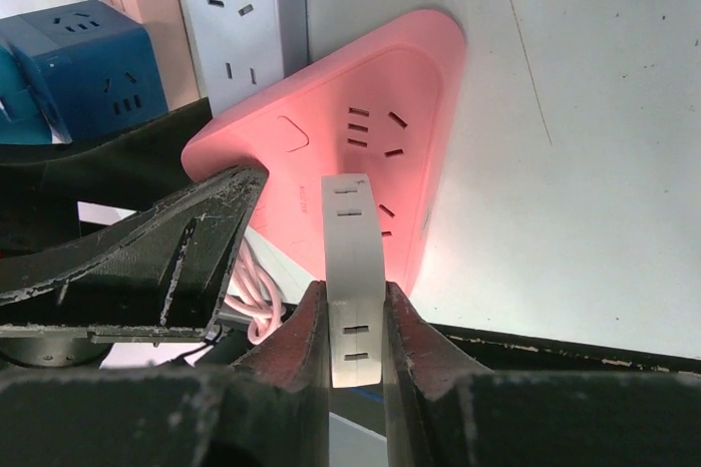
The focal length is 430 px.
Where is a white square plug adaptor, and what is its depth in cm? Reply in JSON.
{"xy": [356, 288], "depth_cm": 12.4}
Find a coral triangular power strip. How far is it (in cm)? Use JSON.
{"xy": [353, 117], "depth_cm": 15.0}
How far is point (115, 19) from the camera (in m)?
0.236
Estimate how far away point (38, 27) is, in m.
0.223
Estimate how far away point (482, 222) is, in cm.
18.8
